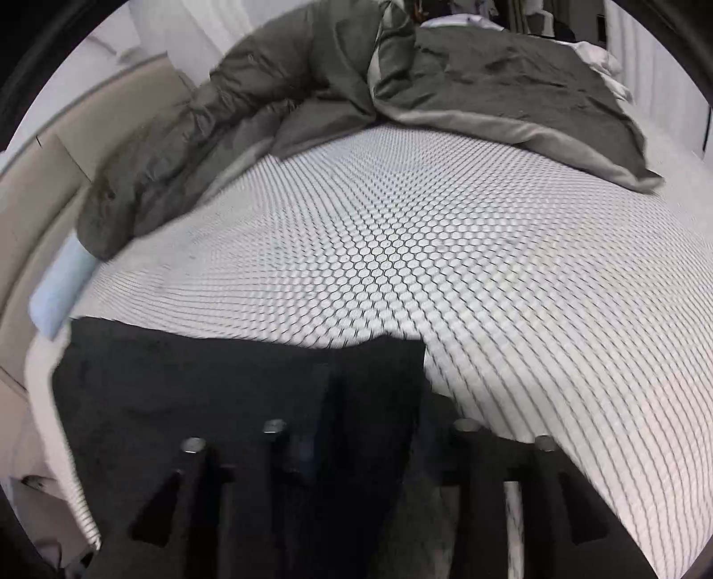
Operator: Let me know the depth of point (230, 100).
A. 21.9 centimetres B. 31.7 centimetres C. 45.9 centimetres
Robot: C
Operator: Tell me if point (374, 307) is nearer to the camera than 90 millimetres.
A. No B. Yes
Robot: A
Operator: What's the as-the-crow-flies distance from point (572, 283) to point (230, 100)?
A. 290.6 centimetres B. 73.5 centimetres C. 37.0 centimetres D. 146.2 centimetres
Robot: B
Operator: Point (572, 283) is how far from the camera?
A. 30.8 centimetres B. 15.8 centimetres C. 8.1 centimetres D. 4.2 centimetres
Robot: B
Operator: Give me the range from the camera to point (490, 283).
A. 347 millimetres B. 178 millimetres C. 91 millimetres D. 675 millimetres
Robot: B
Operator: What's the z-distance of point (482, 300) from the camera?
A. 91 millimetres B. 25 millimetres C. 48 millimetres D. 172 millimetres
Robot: D
